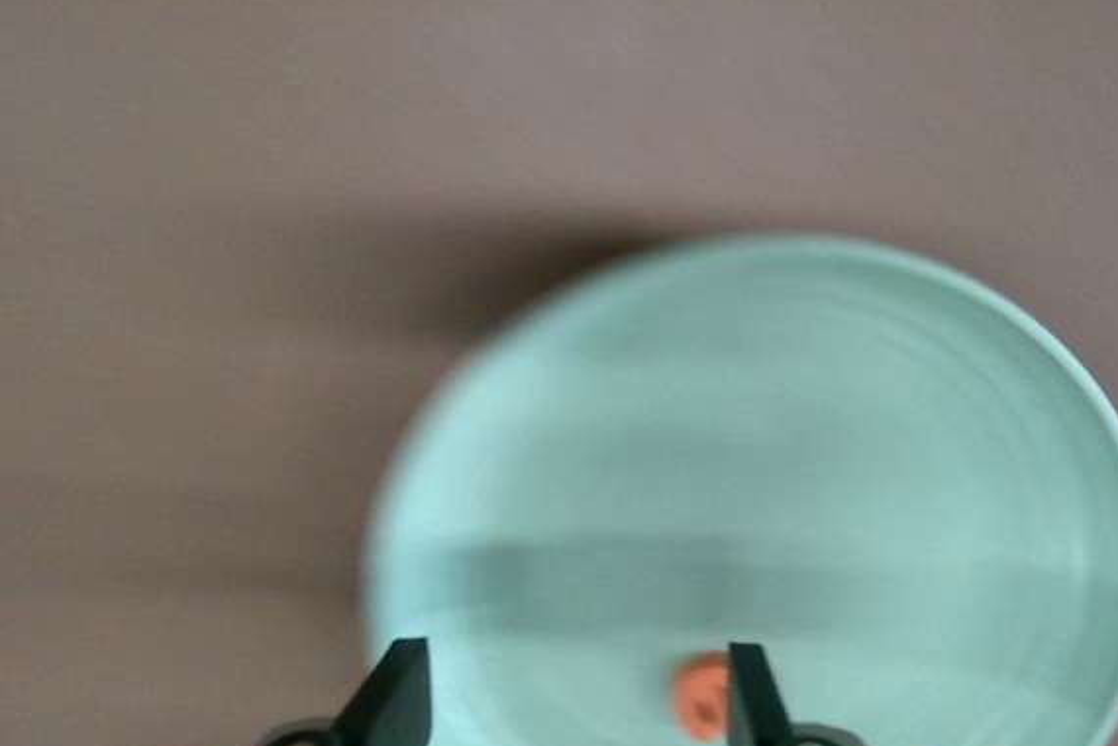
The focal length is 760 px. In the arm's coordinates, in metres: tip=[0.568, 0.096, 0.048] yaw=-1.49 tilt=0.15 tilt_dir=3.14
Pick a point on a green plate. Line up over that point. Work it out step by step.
Green plate: at (785, 438)
Where the gripper would land: (594, 568)
Error right in the picture ≈ 0.052 m
Error up in the picture ≈ 0.037 m
Picture right, in the arm's axes = (cos(yaw), sin(yaw)) = (cos(-1.49), sin(-1.49)) = (0.081, -0.997)
Picture up, in the arm's axes = (-sin(yaw), cos(yaw)) = (0.997, 0.081)
Move = error right × picture right + error up × picture up = 0.052 × (0.081, -0.997) + 0.037 × (0.997, 0.081) = (0.041, -0.049) m
New position = tip + move = (0.568, 0.096) + (0.041, -0.049) = (0.609, 0.047) m
Distance to move = √(0.041² + (-0.049)²) = 0.064 m
Lined up to begin with (within 0.02 m)? 0.064 ≥ 0.02, so no
